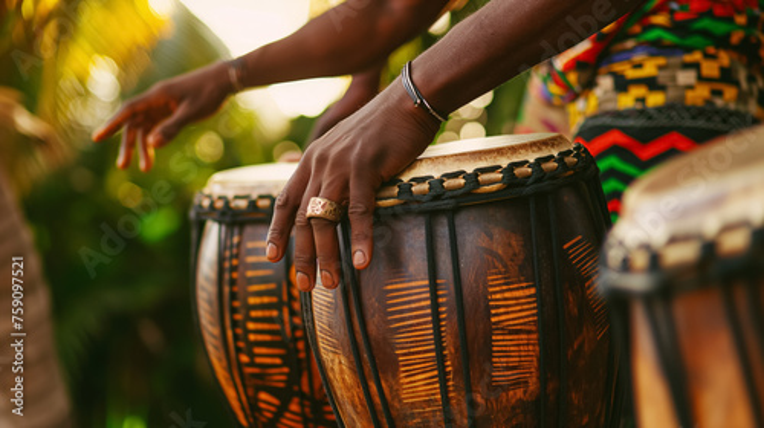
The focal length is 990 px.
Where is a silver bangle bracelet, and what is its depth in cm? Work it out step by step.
Pixel: (417, 94)
Edge pixels: (402, 71), (440, 121)
Apparent span = sqrt((440 - 402)**2 + (121 - 71)**2) = 63 px
Actual span ~ 6.0 cm
Depth = focal length * actual span / apparent span = 990 * 6.0 / 63 = 94.3 cm
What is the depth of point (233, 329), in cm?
123.2
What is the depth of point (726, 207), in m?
0.60
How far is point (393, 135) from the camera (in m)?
0.92
